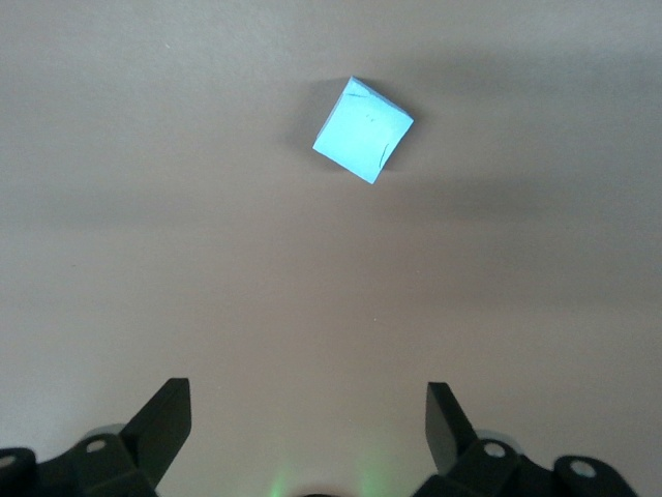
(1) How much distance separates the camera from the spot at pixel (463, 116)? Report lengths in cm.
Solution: 37.5
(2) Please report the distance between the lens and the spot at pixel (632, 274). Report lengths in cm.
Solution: 44.1
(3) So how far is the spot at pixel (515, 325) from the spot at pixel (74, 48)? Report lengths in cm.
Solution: 54.1
